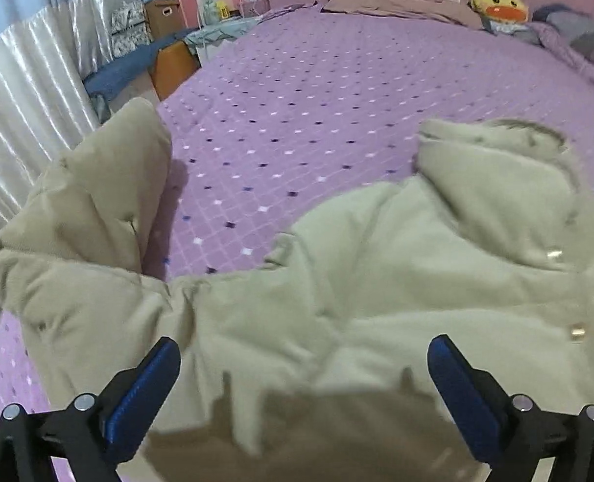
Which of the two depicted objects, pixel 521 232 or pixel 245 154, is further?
pixel 245 154

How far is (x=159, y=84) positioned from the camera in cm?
144.4

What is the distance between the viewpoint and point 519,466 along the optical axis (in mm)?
38

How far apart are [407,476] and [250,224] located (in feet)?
0.71

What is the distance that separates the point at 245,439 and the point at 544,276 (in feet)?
0.68

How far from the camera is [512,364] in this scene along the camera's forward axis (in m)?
0.12

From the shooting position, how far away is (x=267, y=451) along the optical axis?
0.12m

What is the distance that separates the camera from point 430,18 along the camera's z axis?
2.791ft

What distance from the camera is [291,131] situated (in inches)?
13.63

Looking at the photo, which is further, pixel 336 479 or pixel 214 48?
pixel 214 48

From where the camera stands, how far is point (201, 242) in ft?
0.82

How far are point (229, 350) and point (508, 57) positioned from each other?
0.89 m

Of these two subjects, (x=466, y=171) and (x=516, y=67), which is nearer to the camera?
(x=466, y=171)

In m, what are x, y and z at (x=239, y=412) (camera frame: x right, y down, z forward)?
(-0.029, 0.083, 0.129)

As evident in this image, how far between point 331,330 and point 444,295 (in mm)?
66

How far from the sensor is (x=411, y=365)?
131 millimetres

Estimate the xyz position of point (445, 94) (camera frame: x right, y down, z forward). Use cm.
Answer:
(22.4, -22.7, 38.3)

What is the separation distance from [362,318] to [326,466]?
0.08 meters

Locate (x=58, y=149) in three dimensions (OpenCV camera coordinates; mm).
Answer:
(-1012, -403, 950)

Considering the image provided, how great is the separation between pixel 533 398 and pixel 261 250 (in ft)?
0.69

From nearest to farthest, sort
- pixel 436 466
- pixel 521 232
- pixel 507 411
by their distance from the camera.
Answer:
1. pixel 507 411
2. pixel 436 466
3. pixel 521 232

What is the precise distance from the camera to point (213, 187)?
0.30m

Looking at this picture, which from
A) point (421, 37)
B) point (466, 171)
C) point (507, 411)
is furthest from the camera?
point (421, 37)
